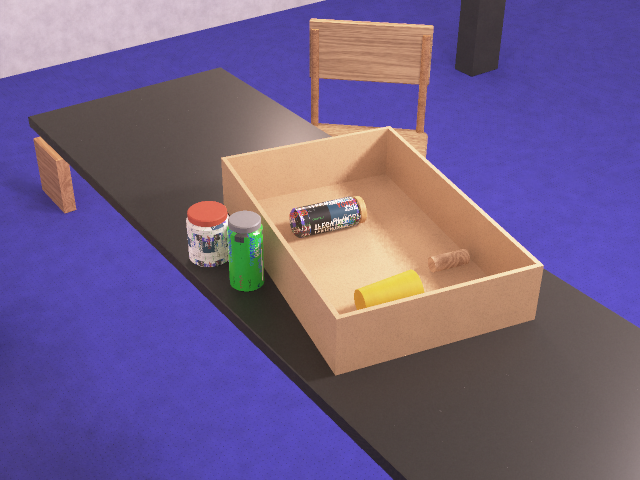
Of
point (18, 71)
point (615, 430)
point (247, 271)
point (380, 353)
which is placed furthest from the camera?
point (18, 71)

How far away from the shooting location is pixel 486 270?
5.890ft

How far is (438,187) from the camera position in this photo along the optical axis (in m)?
1.908

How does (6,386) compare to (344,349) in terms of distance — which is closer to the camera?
(344,349)

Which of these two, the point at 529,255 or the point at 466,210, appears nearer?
the point at 529,255

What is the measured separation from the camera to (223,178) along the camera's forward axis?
6.456 feet

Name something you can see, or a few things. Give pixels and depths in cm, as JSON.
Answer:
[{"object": "jar", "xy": [207, 234], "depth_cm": 176.8}]

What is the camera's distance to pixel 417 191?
2.002m

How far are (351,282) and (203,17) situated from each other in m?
3.944

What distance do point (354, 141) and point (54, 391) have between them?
135.4cm

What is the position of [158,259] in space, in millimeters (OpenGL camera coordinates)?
(-599, -72, -3416)

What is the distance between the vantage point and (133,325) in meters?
3.086

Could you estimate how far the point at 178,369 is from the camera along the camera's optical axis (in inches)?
114.28

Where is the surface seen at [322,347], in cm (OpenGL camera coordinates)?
(0.4, -18.5, -158.6)

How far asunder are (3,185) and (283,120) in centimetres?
193.8

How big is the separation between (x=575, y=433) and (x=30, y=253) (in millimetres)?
2501

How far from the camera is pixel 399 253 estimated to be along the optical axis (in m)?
1.860

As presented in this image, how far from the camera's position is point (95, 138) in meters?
2.282
